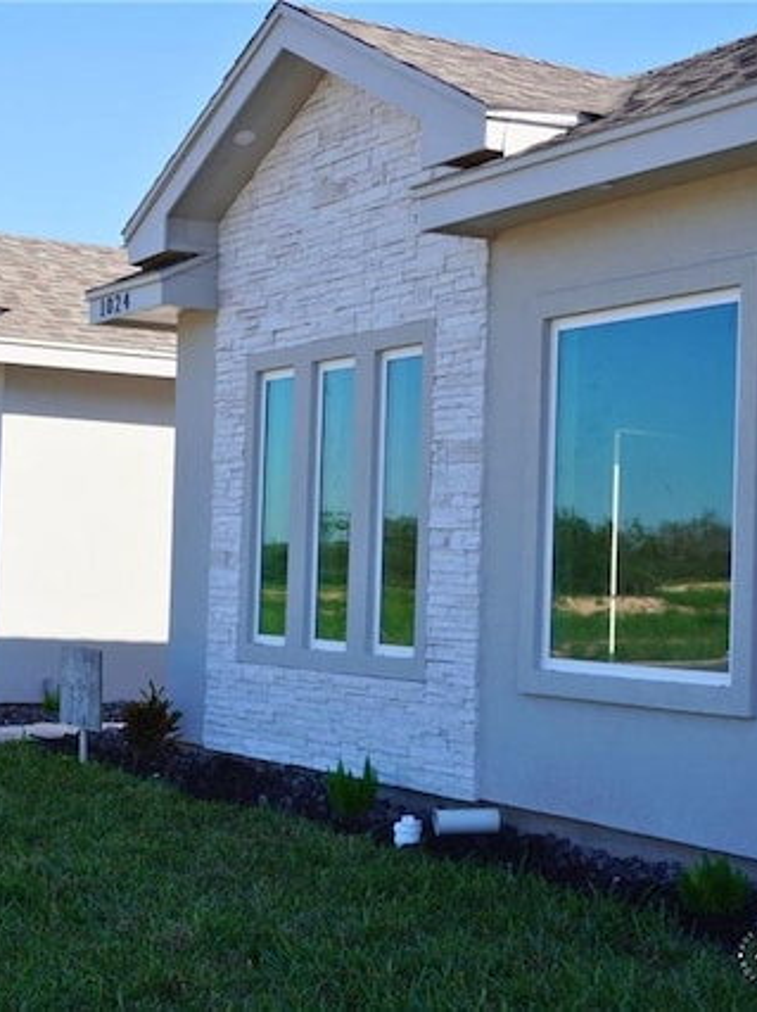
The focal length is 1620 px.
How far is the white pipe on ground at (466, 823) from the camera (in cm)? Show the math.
Edge pixels: (431, 822), (502, 820)
Actual size ≈ 38.3 cm
Size in pixels = sqrt((502 - 431)^2 + (822 - 820)^2) = 71 px
Depth = focal length * actual size / size in pixels = 1620 * 38.3 / 71 = 873.9 cm
